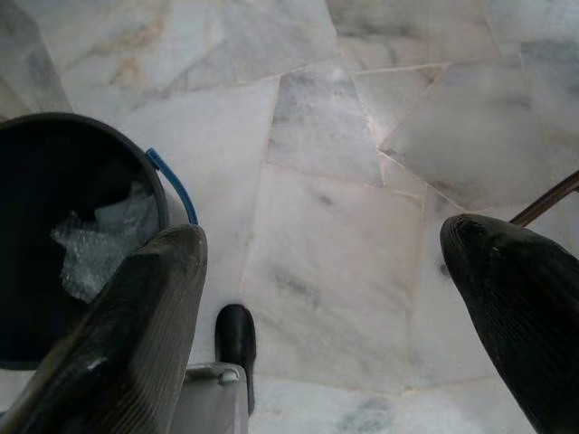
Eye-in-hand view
I need to know: is the bin located at (55, 227) over 10 inches from the camera?
yes
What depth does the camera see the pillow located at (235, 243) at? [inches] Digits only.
no pillow in view
